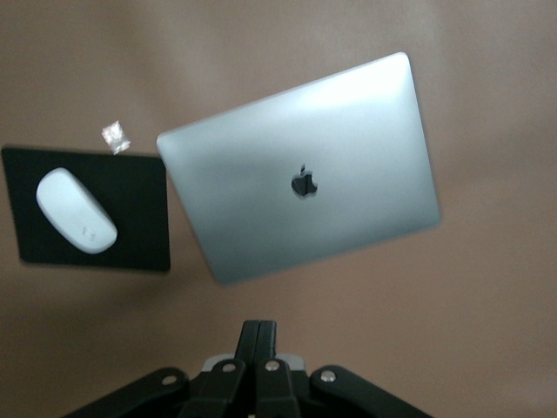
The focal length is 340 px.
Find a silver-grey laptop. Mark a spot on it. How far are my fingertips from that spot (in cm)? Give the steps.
Where the fingertips would meet: at (260, 340), depth ≈ 16.4 cm
Silver-grey laptop: at (314, 171), depth ≈ 40.9 cm
Forward = object depth − fingertip depth = 40.9 − 16.4 = 24.5 cm
Right of the fingertips ≈ 5.1 cm
Down from the fingertips ≈ -11.2 cm
Straight-line distance = √(forward² + right² + down²) = √(24.5² + 5.1² + (-11.2)²) = 27.4 cm
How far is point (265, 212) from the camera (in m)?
0.43
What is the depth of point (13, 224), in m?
0.44
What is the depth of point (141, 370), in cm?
51.3
